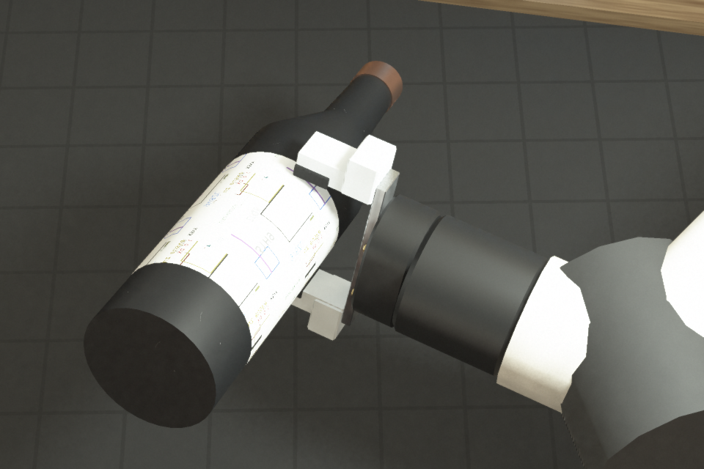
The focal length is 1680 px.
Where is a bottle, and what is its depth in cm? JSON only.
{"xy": [230, 266], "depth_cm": 86.1}
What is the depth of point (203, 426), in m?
1.048
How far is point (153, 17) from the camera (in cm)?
124.6
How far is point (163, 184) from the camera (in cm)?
115.7
